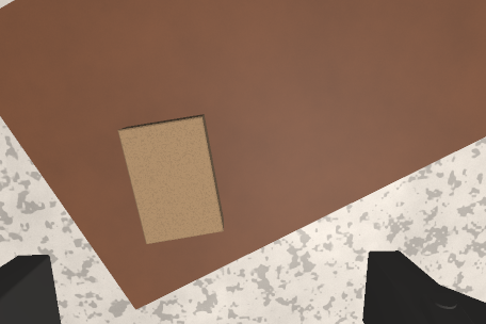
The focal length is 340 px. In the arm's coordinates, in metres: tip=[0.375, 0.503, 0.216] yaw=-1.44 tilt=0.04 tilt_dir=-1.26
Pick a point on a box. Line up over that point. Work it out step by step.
Box: at (173, 178)
Spot straight below the gripper: (221, 171)
Gap right in the picture ≈ -0.030 m
Gap up in the picture ≈ 0.001 m
Picture right, in the arm's axes = (cos(yaw), sin(yaw)) = (cos(-1.44), sin(-1.44)) = (0.130, -0.991)
Picture up, in the arm's axes = (-sin(yaw), cos(yaw)) = (0.991, 0.130)
Move = gap right × picture right + gap up × picture up = -0.030 × (0.130, -0.991) + 0.001 × (0.991, 0.130) = (-0.003, 0.030) m
New position = tip + move = (0.375, 0.503) + (-0.003, 0.030) = (0.372, 0.533) m
Distance to move = √((-0.003)² + 0.030²) = 0.030 m
Lined up before the move (within 0.02 m)? 0.030 ≥ 0.02, so no
